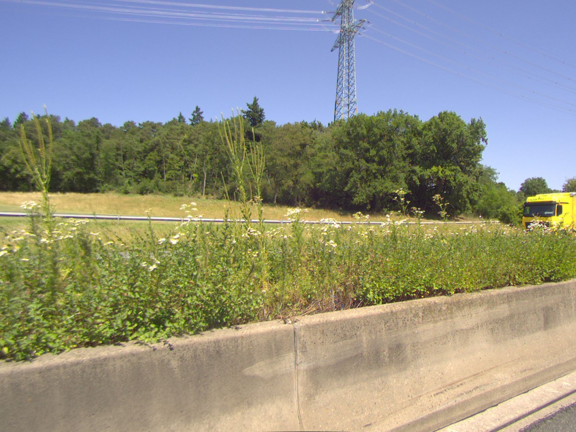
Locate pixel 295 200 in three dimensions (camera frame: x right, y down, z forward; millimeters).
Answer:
(1736, -3204, 76213)

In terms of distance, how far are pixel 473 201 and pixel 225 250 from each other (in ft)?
242

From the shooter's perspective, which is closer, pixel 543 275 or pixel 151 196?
pixel 543 275

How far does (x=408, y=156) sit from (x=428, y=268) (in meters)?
70.5

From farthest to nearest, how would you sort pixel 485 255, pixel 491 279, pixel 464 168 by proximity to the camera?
pixel 464 168
pixel 485 255
pixel 491 279

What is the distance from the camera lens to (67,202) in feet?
239

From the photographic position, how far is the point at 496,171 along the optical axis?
251 ft

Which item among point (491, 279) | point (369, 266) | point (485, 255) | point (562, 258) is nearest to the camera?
point (369, 266)

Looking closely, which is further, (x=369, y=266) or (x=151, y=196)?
(x=151, y=196)

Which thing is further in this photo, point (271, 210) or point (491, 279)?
point (271, 210)

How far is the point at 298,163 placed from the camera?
233 ft

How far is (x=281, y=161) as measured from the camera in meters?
68.0

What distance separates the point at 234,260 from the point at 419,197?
71730 millimetres

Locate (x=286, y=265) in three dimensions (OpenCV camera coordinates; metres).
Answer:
(-0.01, 0.50, 3.74)

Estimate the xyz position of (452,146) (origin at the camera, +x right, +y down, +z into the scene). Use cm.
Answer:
(2816, -1144, 5911)

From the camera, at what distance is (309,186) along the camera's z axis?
75136 millimetres

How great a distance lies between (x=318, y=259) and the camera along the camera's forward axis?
3.15 metres

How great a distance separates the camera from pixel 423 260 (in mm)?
3352

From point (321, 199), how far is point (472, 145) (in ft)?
99.7

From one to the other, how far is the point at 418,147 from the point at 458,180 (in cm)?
979

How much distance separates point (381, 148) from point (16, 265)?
5694 centimetres

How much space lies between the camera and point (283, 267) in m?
3.90

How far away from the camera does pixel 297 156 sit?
7147 cm
